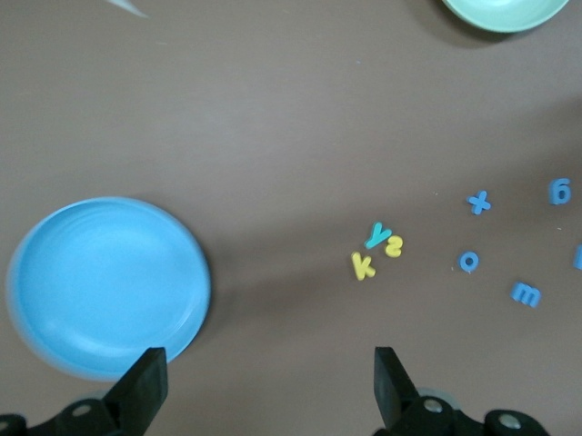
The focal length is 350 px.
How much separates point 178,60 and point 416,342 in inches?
17.24

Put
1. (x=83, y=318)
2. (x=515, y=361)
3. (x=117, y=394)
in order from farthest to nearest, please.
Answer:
(x=515, y=361)
(x=83, y=318)
(x=117, y=394)

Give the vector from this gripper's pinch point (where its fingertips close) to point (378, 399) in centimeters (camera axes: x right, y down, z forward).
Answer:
(4.5, 1.0, -2.1)

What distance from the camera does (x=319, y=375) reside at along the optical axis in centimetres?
43.6

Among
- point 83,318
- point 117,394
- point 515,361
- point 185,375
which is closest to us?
point 117,394

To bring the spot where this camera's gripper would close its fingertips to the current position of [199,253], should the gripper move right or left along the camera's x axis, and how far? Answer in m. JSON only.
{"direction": "left", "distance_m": 0.091}

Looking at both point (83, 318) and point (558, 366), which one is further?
point (558, 366)

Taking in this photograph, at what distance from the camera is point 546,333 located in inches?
18.68

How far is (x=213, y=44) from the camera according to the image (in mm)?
377

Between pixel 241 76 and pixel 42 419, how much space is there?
44.4cm

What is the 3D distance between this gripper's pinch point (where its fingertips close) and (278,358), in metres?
0.282

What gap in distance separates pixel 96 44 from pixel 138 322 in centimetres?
29.8

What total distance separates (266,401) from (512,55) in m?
0.516

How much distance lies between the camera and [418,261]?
437 millimetres

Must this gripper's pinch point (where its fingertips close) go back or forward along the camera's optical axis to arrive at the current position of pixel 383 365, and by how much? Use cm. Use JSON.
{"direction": "back", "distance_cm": 3.2}

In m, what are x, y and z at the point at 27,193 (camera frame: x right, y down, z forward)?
(-0.281, -0.031, 0.368)

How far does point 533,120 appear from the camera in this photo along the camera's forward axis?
43.6 cm

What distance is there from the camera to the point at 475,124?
427 mm

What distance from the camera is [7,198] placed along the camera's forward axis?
366 millimetres

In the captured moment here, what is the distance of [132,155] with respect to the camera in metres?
0.378

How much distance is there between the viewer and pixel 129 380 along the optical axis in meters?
0.121

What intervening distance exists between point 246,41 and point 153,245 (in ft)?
0.803

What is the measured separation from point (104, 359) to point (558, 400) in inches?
23.44

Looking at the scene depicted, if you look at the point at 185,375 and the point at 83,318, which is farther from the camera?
the point at 185,375

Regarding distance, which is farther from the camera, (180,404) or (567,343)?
(567,343)

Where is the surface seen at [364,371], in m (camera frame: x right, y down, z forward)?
(0.089, 0.190, 0.443)

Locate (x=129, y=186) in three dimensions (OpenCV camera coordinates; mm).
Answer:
(-178, -38, 381)
